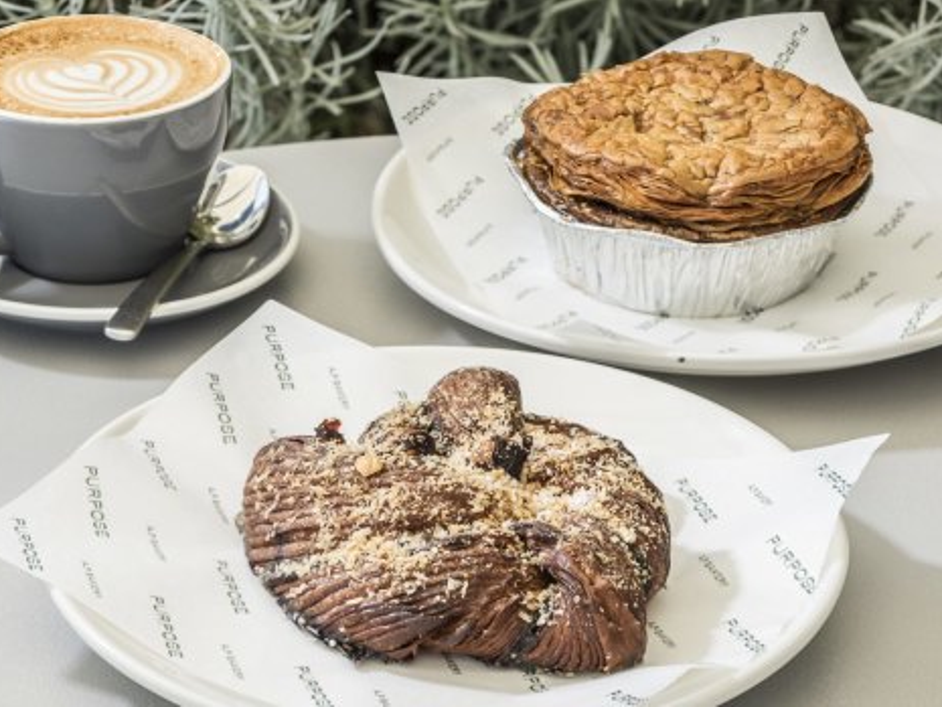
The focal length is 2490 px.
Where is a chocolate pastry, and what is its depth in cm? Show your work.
Position in the image: (462, 531)
Edge pixels: (244, 507), (665, 556)
Span in the image = √((665 - 244)² + (556 - 507)²) = 424 px
Real span ≈ 12.2 cm
Distance from the camera = focal length × real span / span in the image = 2490 × 12.2 / 424 = 71.6 cm
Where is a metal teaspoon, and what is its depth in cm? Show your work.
Position in the image: (205, 231)
Edge pixels: (112, 339), (262, 171)
Span in the image = √((262 - 112)² + (339 - 171)²) = 225 px
Real span ≈ 8.4 cm
Distance from the camera = focal length × real span / span in the image = 2490 × 8.4 / 225 = 93.0 cm
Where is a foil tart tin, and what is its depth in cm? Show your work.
Position in the image: (681, 262)
Edge pixels: (547, 246), (815, 278)
Span in the image = √((815 - 547)² + (278 - 246)²) = 270 px
Real span ≈ 9.7 cm
Distance from the camera = focal length × real span / span in the image = 2490 × 9.7 / 270 = 89.5 cm
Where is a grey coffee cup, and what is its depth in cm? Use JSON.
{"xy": [63, 179], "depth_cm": 86.6}
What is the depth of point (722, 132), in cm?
90.4
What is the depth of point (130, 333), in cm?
84.8
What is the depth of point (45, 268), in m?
0.893
